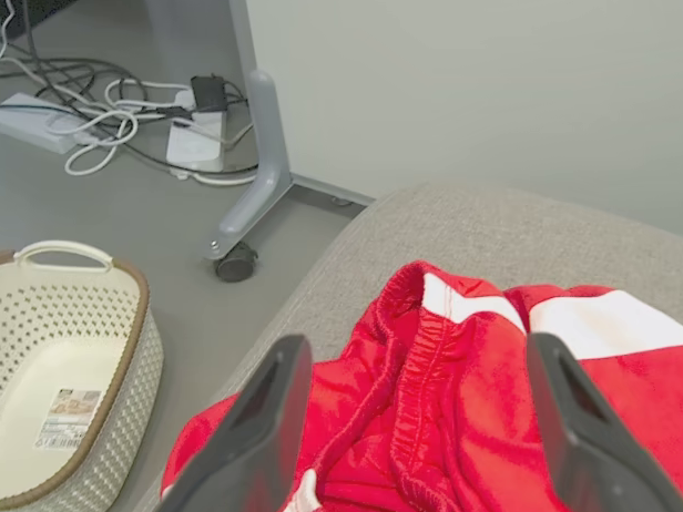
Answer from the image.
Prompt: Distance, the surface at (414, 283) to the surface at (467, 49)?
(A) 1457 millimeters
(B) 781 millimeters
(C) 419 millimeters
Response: C

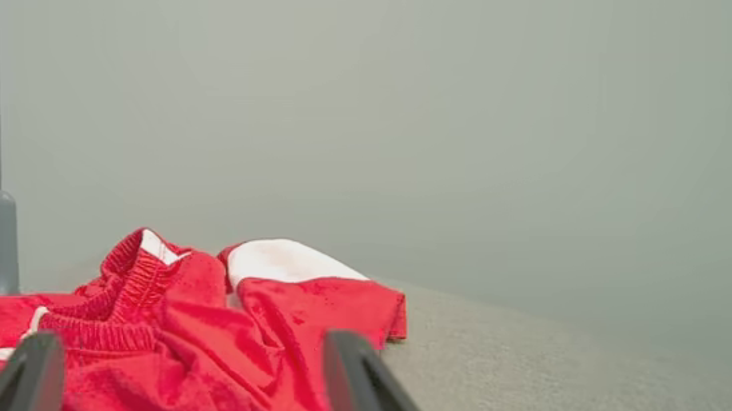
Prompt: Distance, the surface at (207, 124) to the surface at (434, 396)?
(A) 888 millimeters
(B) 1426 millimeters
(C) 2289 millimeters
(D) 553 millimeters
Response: D

